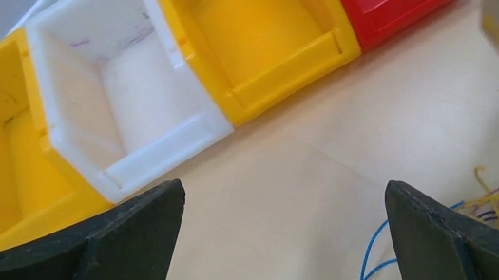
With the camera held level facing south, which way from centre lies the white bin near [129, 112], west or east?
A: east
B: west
A

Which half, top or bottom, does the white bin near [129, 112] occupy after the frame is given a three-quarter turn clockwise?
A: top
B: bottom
B

